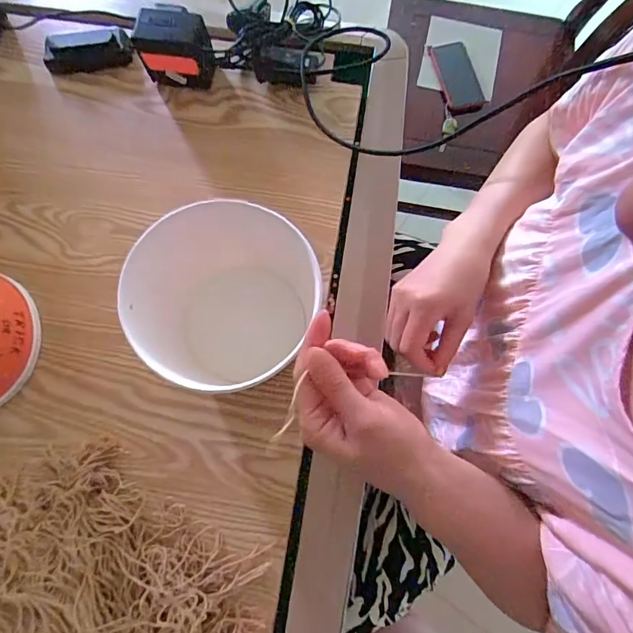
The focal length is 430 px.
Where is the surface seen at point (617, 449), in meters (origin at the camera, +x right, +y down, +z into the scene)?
(0.175, 0.077, 0.247)

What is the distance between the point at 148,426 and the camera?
0.453 metres

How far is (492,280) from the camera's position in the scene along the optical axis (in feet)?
1.239

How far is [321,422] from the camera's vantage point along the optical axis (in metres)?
0.269

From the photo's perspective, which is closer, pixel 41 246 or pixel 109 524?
pixel 109 524

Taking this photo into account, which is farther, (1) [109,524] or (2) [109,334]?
(2) [109,334]

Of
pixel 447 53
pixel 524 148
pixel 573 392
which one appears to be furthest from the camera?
pixel 447 53

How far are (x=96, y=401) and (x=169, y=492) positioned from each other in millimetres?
126

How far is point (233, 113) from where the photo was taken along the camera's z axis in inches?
21.44

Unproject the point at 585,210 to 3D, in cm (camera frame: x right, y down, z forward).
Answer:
(18.3, -7.2, 28.9)

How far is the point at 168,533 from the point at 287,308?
0.871 feet

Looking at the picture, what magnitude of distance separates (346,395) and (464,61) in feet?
3.235

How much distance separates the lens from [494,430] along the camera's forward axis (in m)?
0.347

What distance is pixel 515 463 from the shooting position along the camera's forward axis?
1.071 ft

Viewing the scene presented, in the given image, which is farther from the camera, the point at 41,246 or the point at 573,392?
the point at 41,246

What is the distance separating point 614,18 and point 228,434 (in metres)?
1.019

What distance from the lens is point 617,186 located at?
26.6 centimetres

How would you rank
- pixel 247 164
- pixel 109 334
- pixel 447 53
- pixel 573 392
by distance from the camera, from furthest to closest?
pixel 447 53 > pixel 247 164 > pixel 109 334 > pixel 573 392

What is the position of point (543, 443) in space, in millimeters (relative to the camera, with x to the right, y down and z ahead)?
(161, 90, 301)

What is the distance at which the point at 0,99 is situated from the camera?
0.562 meters

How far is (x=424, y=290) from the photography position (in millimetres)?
343

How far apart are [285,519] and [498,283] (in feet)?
1.010

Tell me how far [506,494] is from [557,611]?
0.079 metres
